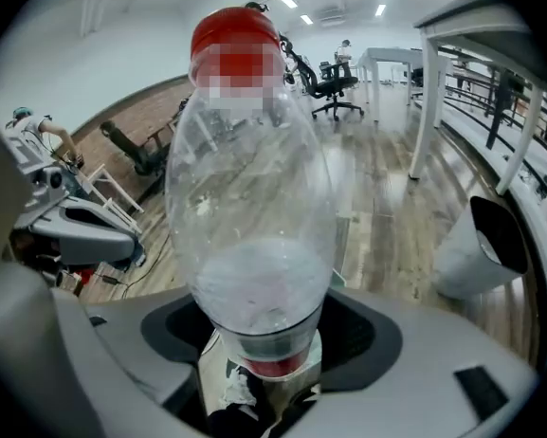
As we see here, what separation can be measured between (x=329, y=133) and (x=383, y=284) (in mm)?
1294

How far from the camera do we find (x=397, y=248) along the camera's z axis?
0.430 meters

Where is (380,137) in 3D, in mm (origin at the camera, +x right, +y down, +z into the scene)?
(863, -637, 899)

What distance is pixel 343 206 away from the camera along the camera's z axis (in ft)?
2.054

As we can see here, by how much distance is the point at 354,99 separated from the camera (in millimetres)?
1884

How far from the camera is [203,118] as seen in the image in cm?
5.0

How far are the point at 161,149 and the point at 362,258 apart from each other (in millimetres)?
2092

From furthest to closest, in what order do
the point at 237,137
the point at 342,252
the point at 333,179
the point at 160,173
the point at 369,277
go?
the point at 160,173, the point at 333,179, the point at 342,252, the point at 369,277, the point at 237,137

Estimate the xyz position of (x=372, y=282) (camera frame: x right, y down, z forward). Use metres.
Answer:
(0.321, 0.211, 0.399)

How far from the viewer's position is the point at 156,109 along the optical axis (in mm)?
1437

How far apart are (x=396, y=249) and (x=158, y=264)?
1.217m

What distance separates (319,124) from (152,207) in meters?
2.134

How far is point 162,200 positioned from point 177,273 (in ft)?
3.723

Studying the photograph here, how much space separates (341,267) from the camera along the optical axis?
46.6cm

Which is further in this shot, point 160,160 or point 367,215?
point 160,160

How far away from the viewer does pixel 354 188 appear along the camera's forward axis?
67.3 centimetres

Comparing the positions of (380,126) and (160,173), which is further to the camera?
(160,173)

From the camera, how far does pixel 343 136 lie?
41.25 inches

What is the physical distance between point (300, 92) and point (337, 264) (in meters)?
5.168

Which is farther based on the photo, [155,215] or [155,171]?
[155,171]

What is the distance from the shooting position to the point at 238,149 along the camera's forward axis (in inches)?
2.00

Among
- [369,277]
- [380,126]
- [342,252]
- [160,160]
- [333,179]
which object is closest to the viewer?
[369,277]

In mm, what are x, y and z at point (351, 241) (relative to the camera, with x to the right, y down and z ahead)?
(298, 87, 514)
